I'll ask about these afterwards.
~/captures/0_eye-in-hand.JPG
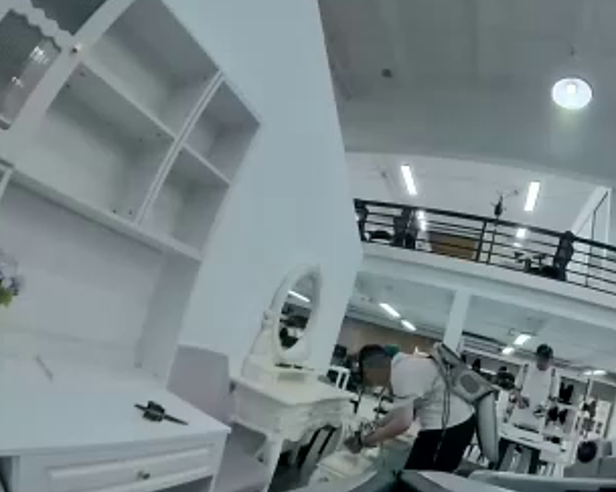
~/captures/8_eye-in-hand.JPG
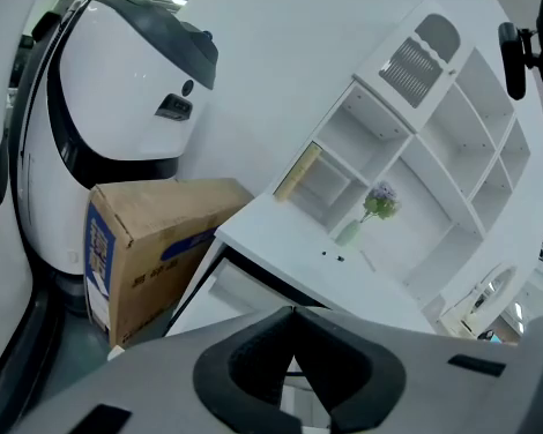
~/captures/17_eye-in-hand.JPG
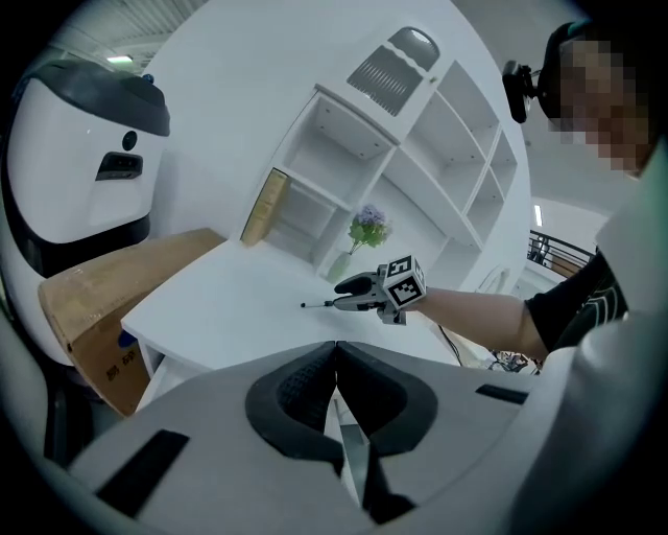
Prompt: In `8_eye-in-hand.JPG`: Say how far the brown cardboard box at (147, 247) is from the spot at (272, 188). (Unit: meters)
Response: 0.43 m

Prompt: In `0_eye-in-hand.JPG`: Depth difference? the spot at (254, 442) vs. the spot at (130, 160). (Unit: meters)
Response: 0.33 m

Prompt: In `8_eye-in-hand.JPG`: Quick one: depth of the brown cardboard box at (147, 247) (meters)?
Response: 0.30 m

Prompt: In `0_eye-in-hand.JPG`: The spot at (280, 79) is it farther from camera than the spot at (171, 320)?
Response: Yes

